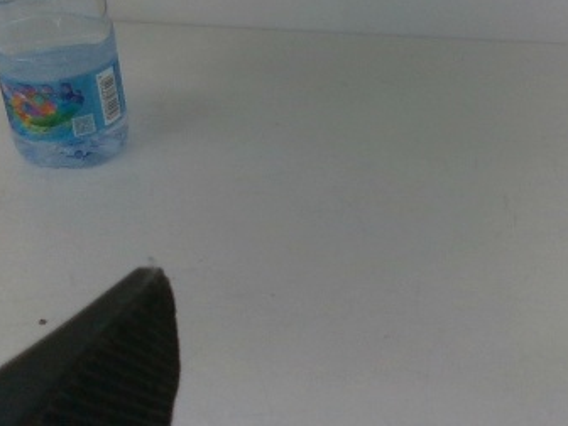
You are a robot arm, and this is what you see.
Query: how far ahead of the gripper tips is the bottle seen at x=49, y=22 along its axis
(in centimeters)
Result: 29.4 cm
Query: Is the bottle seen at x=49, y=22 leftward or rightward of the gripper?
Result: left
